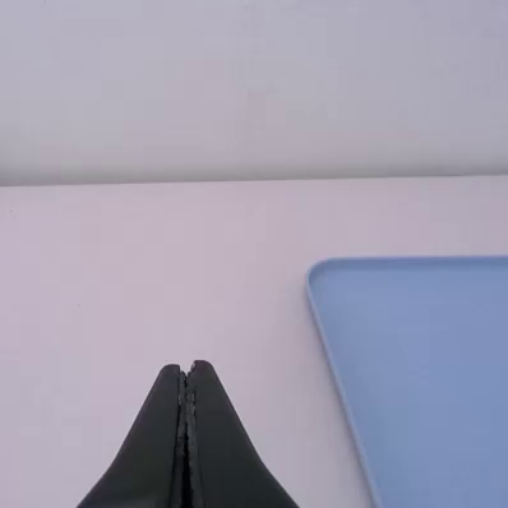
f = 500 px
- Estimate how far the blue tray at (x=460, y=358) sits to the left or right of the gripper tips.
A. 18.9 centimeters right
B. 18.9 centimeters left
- A.
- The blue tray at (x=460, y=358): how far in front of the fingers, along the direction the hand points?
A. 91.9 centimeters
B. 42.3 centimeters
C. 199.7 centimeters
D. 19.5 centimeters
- D.
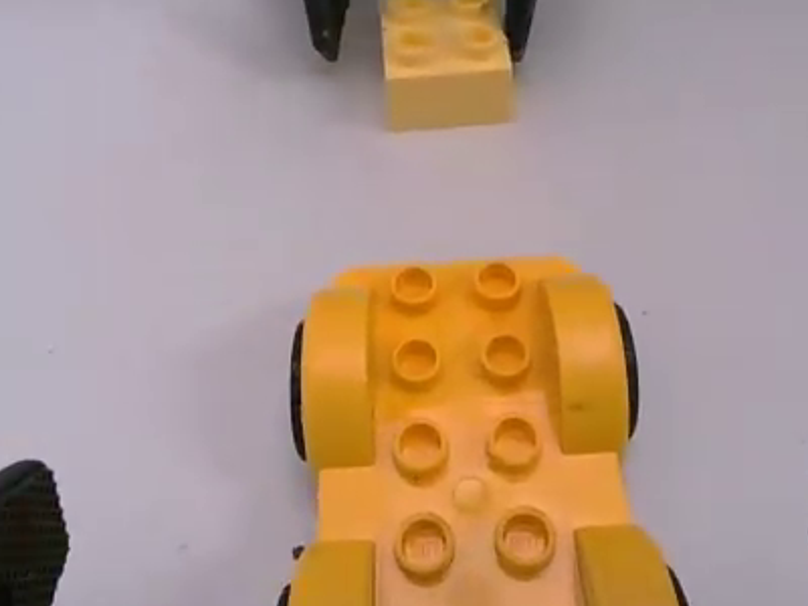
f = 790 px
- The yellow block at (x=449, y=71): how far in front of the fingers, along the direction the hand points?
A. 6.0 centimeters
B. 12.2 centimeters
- B.
